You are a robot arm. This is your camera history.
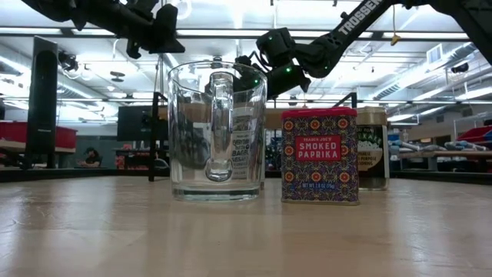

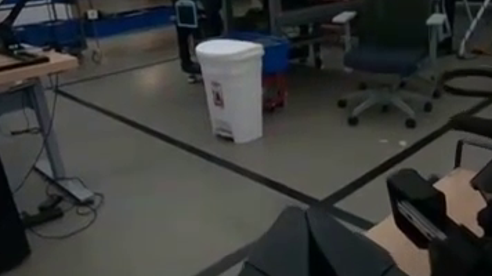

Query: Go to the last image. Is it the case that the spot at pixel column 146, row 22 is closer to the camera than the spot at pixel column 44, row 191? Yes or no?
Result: no
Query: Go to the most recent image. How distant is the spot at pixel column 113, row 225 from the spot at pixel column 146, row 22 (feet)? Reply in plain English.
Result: Roughly 13.1 ft.
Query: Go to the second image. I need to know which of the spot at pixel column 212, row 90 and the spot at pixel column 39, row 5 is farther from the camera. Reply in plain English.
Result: The spot at pixel column 39, row 5 is further.
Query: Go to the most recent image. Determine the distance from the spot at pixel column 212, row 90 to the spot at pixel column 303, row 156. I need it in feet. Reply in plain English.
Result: I'd say 2.4 ft.
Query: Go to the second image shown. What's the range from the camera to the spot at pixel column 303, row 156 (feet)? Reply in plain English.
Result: Roughly 8.8 ft from the viewpoint.
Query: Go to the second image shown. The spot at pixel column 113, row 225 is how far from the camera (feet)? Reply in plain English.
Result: 6.9 ft, roughly.
